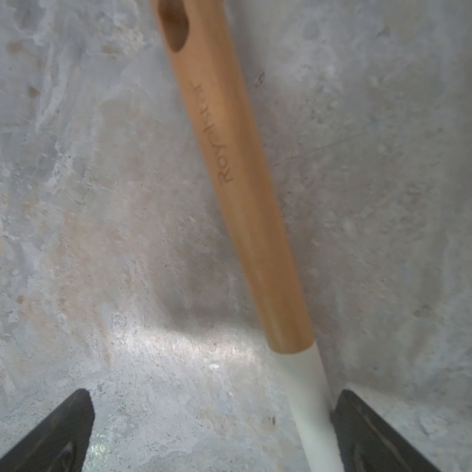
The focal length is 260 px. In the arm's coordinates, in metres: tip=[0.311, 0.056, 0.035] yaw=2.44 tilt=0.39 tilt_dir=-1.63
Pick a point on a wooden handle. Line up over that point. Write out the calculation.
Wooden handle: pixel (192, 22)
Where the gripper would land: (225, 362)
Error right in the picture ≈ -0.006 m
Error up in the picture ≈ 0.114 m
Picture right, in the arm's axes = (cos(yaw), sin(yaw)) = (cos(2.44), sin(2.44)) = (-0.764, 0.645)
Picture up, in the arm's axes = (-sin(yaw), cos(yaw)) = (-0.645, -0.764)
Move = error right × picture right + error up × picture up = -0.006 × (-0.764, 0.645) + 0.114 × (-0.645, -0.764) = (-0.069, -0.091) m
Target = tip + move = (0.311, 0.056) + (-0.069, -0.091) = (0.242, -0.035) m
Distance to move = √((-0.069)² + (-0.091)²) = 0.114 m
Already lined up (within 0.02 m)? 0.114 ≥ 0.02, so no
